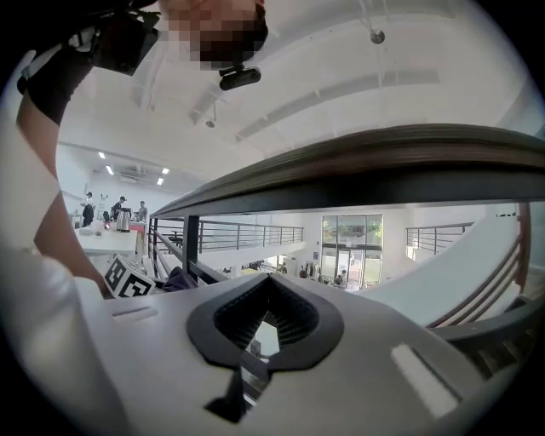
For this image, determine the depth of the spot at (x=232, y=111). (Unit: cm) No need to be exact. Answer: That's 248 centimetres.
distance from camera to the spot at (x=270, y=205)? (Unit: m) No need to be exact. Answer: It's about 0.16 metres away.
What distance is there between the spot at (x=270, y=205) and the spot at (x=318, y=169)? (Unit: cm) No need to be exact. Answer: That's roughly 7 centimetres.
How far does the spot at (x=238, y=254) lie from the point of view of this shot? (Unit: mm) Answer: I'd estimate 3580 millimetres.
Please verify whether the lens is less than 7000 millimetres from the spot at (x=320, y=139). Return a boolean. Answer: true
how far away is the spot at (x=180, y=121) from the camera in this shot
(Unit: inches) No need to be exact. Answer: Around 91 inches.
